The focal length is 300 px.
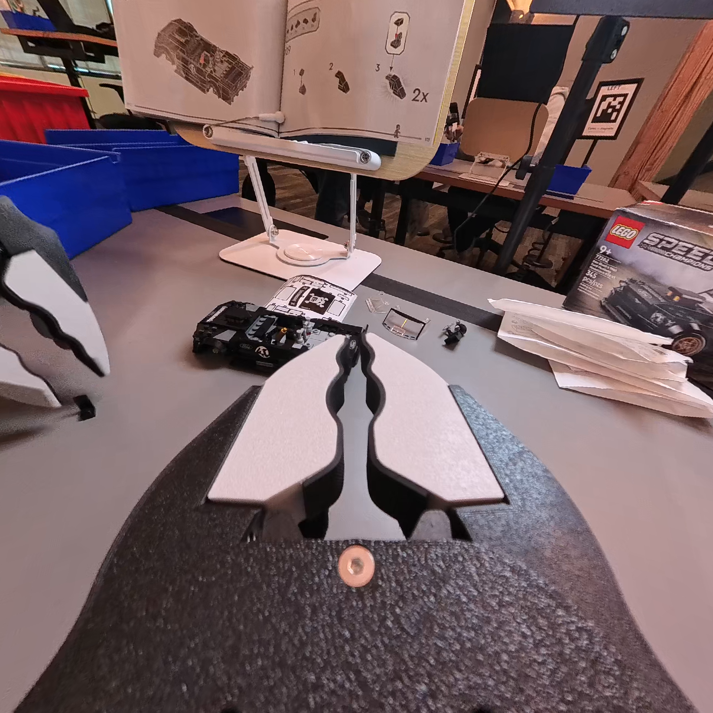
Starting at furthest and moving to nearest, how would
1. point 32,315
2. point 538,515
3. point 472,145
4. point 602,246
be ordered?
point 472,145
point 602,246
point 32,315
point 538,515

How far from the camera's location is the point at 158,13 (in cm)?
31.2

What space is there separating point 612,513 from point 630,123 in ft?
13.023

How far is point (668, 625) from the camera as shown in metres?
0.166

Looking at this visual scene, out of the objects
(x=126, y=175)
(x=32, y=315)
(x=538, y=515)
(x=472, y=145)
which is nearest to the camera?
(x=538, y=515)

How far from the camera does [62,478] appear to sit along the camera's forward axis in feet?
0.628

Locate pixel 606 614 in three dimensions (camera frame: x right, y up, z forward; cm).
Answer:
(4.0, -4.1, 4.7)

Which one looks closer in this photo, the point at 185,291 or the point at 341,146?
the point at 341,146

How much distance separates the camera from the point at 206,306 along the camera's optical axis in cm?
35.7

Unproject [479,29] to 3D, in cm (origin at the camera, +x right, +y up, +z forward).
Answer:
(143.4, 381.0, 348.5)

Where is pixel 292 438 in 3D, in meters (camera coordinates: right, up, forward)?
(-0.016, -0.021, 0.077)

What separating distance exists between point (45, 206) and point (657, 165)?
8.926ft

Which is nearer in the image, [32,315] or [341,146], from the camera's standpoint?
[32,315]

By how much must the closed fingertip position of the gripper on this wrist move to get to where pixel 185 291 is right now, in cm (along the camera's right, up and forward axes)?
(-21.5, 7.4, 23.3)

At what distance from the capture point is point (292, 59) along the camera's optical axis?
1.006 ft

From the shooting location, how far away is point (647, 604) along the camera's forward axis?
0.567ft

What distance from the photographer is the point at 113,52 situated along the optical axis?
2.289 metres

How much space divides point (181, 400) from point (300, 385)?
20.0 cm

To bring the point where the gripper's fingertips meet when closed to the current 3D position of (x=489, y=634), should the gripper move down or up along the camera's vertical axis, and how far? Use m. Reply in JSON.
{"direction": "down", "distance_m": 0.048}

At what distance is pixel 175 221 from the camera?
1.832ft

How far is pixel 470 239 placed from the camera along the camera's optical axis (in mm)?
2150

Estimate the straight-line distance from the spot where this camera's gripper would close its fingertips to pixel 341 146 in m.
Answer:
0.295

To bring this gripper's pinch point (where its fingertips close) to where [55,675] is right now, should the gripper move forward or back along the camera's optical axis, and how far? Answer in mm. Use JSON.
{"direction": "back", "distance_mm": 102}

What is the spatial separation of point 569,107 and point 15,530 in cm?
68.0

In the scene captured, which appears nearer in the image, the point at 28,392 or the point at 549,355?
the point at 28,392

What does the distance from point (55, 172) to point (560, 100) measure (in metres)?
1.741

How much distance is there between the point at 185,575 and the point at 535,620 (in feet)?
0.178
